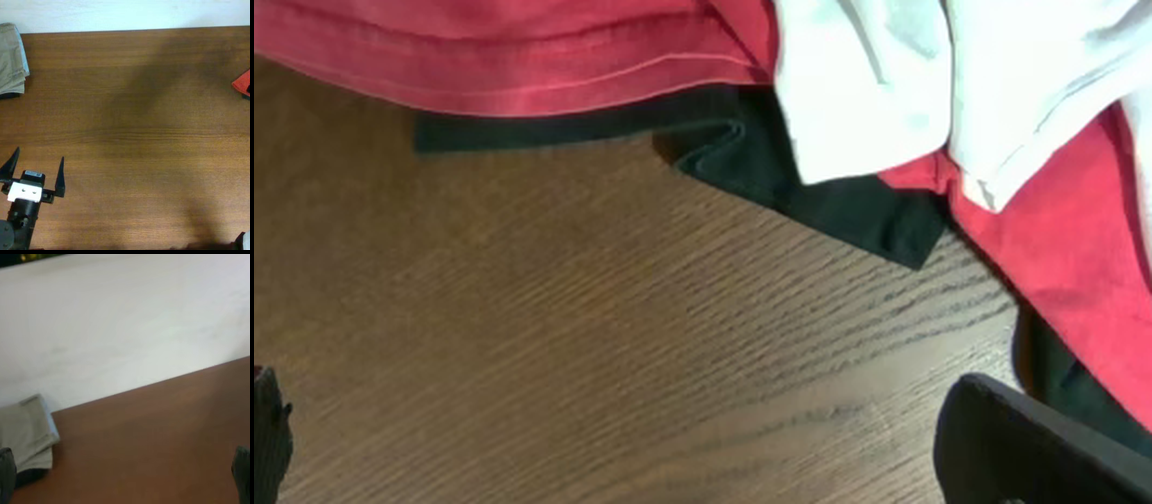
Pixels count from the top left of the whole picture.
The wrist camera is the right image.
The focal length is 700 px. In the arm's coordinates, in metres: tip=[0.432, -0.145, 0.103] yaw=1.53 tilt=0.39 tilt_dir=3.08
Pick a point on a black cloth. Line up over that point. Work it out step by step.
Black cloth: at (834, 199)
Spot straight below the gripper: (609, 254)
Gap right in the picture ≈ 0.064 m
Gap up in the picture ≈ 0.018 m
Picture right, in the arm's axes = (cos(yaw), sin(yaw)) = (cos(1.53), sin(1.53)) = (0.041, 0.999)
Picture up, in the arm's axes = (-sin(yaw), cos(yaw)) = (-0.999, 0.041)
Move = gap right × picture right + gap up × picture up = 0.064 × (0.041, 0.999) + 0.018 × (-0.999, 0.041) = (-0.015, 0.065) m
Goal = tip + move = (0.432, -0.145) + (-0.015, 0.065) = (0.417, -0.080) m
Length of the move = √((-0.015)² + 0.065²) = 0.067 m
Lined up already (within 0.02 m)? 0.067 ≥ 0.02, so no
